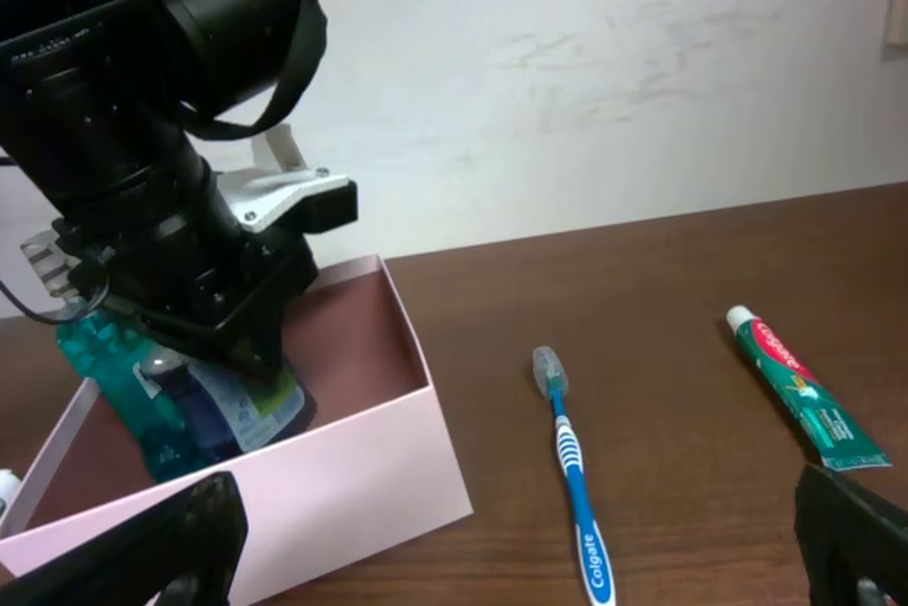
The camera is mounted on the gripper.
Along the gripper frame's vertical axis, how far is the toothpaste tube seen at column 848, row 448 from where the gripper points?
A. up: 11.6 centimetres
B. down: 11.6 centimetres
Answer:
B
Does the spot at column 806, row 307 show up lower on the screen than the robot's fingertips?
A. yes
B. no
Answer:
B
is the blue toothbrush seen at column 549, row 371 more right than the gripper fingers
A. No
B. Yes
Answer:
B
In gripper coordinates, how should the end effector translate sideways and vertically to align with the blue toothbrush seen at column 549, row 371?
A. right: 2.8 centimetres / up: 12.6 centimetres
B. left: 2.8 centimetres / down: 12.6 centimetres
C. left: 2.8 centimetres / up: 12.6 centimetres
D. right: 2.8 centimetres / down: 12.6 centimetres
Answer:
D
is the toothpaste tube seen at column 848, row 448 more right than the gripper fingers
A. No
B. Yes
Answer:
B
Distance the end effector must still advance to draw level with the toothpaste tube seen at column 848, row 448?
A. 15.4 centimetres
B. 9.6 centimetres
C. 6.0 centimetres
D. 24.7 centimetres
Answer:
A
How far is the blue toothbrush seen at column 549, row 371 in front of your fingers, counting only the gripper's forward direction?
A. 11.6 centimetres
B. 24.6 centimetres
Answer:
B
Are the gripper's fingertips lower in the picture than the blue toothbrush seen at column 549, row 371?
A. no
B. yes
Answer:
B
